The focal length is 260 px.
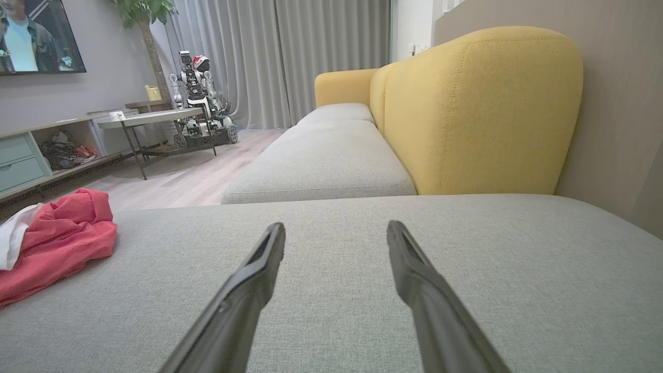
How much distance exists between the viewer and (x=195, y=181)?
1.895 metres

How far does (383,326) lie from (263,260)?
0.640ft

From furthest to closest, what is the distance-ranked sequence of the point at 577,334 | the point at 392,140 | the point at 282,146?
the point at 392,140, the point at 282,146, the point at 577,334

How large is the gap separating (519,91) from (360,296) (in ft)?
1.771

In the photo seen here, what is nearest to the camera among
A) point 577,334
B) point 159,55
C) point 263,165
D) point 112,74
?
point 577,334

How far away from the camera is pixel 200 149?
8.744 ft

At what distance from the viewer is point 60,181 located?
220.9 centimetres

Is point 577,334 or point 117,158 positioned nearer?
point 577,334

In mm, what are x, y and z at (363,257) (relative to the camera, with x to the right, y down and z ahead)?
(41, 63, 326)

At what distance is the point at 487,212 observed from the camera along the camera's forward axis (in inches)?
16.53

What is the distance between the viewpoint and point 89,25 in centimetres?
233.3

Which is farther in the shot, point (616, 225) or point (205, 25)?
point (205, 25)

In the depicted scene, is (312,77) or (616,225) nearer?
(616,225)

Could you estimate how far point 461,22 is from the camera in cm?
117.5

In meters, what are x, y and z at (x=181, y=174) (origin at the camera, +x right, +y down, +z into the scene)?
(-1.223, -0.268, 2.070)

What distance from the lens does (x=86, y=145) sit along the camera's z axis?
6.984ft

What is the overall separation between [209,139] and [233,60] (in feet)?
4.847

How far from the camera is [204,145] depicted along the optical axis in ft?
8.883

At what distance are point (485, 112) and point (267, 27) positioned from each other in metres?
3.744

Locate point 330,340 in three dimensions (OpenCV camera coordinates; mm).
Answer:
(-1, 121, 233)

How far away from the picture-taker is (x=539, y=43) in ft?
1.603

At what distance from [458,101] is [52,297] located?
752mm

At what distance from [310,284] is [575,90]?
65.5cm
